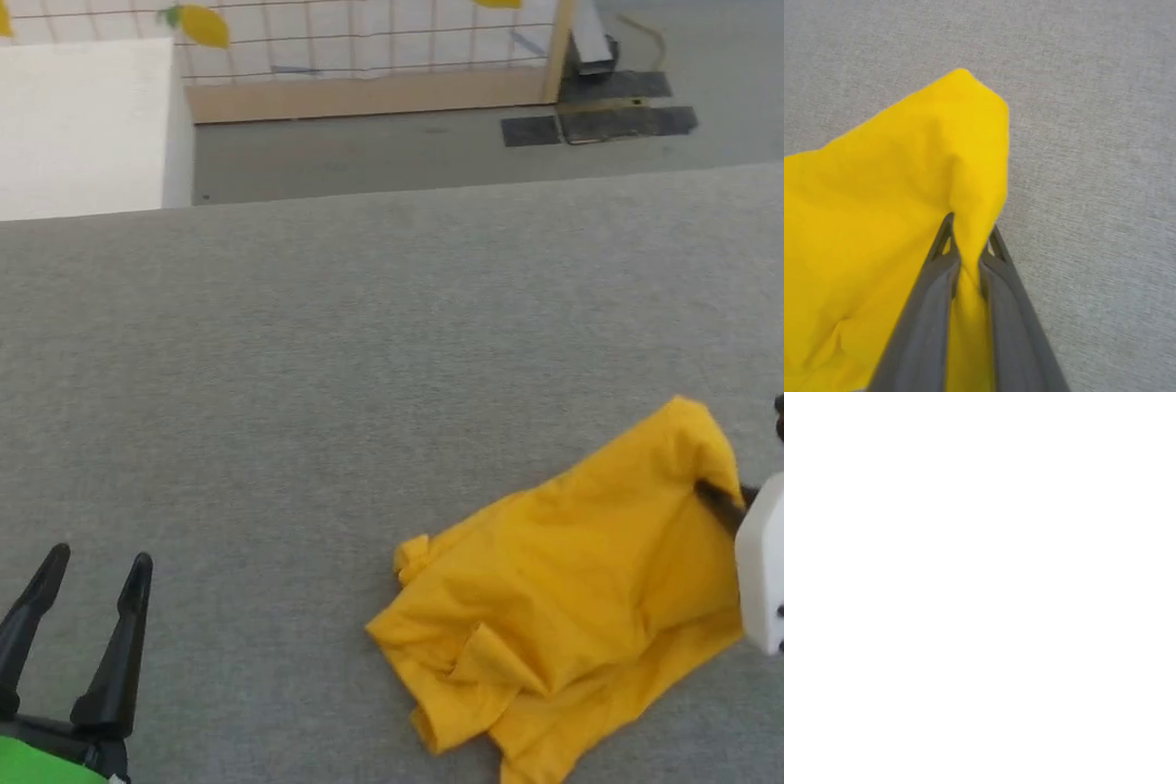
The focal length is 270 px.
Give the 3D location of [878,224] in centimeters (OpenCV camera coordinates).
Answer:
(-4.3, 1.3, 11.2)

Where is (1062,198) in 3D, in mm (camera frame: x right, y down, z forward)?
(48, 2, 163)

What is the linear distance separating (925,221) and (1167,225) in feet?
0.445

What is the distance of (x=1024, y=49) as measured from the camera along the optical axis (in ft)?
0.634

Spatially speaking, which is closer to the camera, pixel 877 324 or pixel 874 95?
pixel 877 324

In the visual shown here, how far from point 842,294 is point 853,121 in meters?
0.123

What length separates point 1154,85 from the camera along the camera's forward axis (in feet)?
0.596

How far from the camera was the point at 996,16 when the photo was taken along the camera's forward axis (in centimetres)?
20.4

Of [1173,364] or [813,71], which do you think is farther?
[813,71]

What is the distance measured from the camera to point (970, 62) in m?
0.191

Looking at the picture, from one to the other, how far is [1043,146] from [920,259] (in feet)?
0.347

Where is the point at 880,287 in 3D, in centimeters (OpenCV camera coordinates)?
(-4.2, 3.9, 11.1)

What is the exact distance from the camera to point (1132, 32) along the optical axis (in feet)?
0.644

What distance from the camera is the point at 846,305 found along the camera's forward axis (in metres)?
0.110

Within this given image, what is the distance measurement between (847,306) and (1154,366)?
15.4 cm

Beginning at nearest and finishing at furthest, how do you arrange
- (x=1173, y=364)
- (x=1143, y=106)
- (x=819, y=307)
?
(x=819, y=307), (x=1173, y=364), (x=1143, y=106)

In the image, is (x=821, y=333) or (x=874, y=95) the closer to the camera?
(x=821, y=333)

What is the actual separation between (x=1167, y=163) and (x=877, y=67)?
203 millimetres

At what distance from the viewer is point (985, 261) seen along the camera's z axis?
0.262 ft

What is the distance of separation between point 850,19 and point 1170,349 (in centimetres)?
31.0

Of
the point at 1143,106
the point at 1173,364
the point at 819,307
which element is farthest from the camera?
the point at 1143,106

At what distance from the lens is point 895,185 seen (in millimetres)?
108

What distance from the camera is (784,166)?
119 millimetres
